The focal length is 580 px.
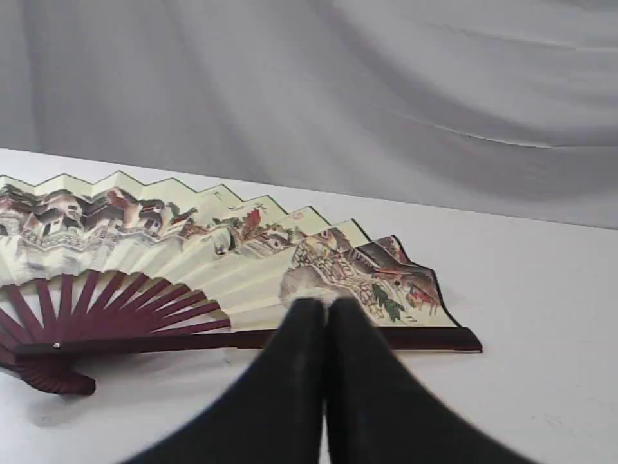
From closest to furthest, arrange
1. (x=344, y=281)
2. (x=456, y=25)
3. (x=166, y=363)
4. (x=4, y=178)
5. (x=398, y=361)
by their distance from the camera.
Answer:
(x=398, y=361) < (x=166, y=363) < (x=344, y=281) < (x=4, y=178) < (x=456, y=25)

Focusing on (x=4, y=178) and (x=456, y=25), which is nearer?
(x=4, y=178)

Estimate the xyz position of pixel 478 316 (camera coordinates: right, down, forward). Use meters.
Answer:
(0.143, 0.071, 0.494)

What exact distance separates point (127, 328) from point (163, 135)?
1.064 meters

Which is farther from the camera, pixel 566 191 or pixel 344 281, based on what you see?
pixel 566 191

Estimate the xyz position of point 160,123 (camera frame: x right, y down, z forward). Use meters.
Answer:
(-0.355, -0.260, 1.401)

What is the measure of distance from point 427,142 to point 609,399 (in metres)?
1.023

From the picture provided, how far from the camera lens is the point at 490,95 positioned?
4.323ft

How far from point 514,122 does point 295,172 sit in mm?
534

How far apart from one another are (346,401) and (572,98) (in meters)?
1.389

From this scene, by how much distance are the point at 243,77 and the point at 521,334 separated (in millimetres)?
1024

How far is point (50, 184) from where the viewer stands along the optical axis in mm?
611

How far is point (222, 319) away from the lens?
446 mm

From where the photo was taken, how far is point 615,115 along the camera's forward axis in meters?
1.297

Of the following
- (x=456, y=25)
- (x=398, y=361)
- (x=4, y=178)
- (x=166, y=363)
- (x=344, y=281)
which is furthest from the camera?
(x=456, y=25)

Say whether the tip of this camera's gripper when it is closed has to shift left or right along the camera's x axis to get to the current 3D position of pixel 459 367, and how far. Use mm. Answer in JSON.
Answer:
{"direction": "right", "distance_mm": 107}

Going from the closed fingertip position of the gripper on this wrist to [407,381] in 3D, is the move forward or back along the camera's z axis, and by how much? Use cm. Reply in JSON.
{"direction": "back", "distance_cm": 3.8}

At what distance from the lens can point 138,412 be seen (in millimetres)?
370

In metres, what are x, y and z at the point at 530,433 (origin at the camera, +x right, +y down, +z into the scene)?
(0.144, 0.130, 0.387)

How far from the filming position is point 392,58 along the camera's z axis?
1.304m

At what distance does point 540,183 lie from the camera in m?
1.393

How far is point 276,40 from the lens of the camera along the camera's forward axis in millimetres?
1303

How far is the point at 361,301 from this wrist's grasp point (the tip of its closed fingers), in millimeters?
374

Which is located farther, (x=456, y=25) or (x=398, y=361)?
(x=456, y=25)

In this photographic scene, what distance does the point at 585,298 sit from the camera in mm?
536

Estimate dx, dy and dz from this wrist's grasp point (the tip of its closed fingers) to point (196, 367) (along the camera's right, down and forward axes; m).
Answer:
(-0.081, 0.069, 0.286)

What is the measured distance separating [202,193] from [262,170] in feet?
2.676
